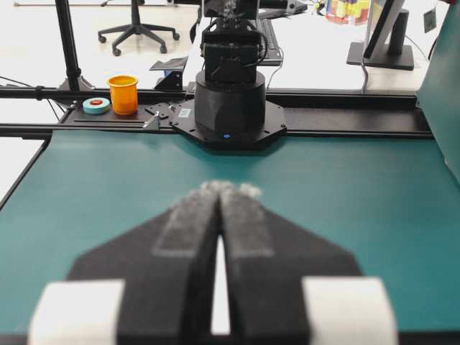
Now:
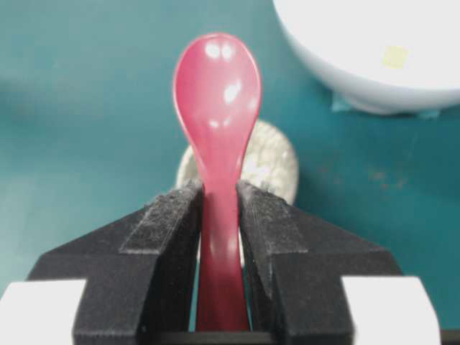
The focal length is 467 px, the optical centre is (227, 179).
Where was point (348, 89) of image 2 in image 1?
out of view
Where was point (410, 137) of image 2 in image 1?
out of view
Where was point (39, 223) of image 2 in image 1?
out of view
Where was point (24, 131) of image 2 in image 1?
out of view
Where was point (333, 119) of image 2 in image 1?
out of view
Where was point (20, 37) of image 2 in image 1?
out of view
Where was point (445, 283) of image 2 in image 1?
out of view
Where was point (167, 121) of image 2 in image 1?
out of view
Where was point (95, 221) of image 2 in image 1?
out of view
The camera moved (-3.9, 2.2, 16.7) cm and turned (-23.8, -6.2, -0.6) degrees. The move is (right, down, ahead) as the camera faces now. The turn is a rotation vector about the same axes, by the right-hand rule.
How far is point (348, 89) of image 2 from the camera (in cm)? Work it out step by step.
Same point in image 1: out of view, so can't triangulate
Depth ≈ 24.5 cm
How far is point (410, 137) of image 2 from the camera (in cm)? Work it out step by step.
Same point in image 1: out of view, so can't triangulate
Depth ≈ 28.9 cm
